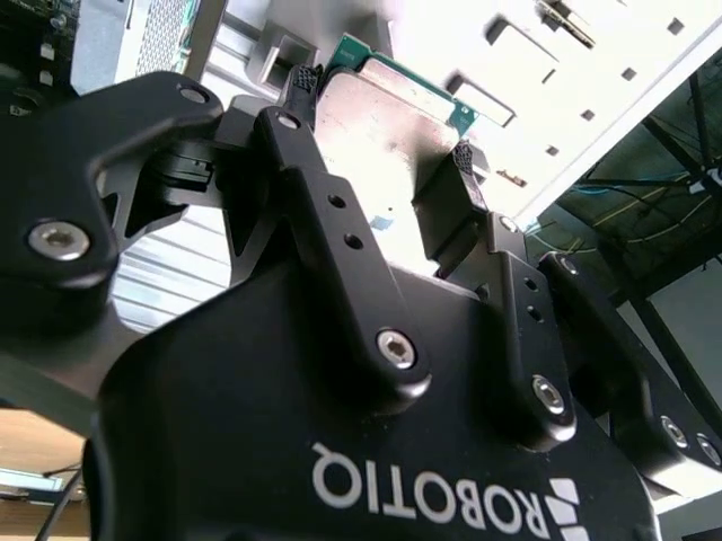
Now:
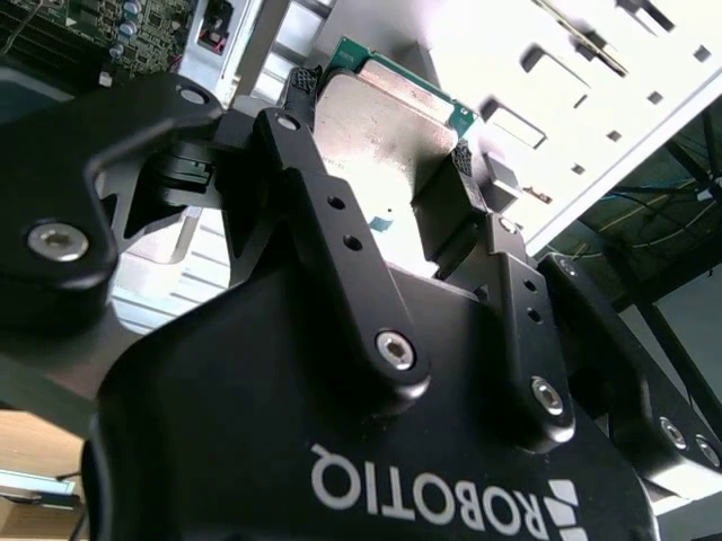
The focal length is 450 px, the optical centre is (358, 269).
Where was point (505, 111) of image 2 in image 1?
[471, 86]
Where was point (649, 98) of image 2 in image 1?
[622, 75]
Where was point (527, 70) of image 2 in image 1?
[491, 42]
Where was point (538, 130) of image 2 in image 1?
[507, 107]
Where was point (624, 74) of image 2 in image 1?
[591, 46]
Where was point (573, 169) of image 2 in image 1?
[547, 151]
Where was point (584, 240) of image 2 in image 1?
[578, 235]
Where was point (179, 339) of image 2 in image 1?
on the gripper
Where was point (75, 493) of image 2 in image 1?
[62, 489]
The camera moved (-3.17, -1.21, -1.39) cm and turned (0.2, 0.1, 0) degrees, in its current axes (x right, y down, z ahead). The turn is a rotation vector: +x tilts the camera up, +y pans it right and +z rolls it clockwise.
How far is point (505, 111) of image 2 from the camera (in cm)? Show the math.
Match in image 1: (471, 86)
Lens distortion: small
Without the rotation = (471, 86) rotated by (-0.2, -0.1, 0) degrees = (470, 88)
Shift in x = 470 - 505 = -35 px
Pixels from centre = 470 - 358 = 112 px
Depth = (focal length * move right - pixels from centre * move ahead) / shift = (450 * (-3.17) - 112 * (-1.39)) / (-35) = (-1426.5 - (-155.68)) / (-35) = -1270.82 / (-35) = 36.3 cm
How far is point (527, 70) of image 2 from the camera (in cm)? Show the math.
Match in image 1: (491, 42)
Lens distortion: small
Without the rotation = (491, 42) rotated by (-0.2, -0.1, 0) degrees = (490, 44)
Shift in x = 490 - 527 = -37 px
Pixels from centre = 490 - 358 = 132 px
Depth = (focal length * move right - pixels from centre * move ahead) / shift = (450 * (-3.17) - 132 * (-1.39)) / (-37) = (-1426.5 - (-183.48)) / (-37) = -1243.02 / (-37) = 33.6 cm
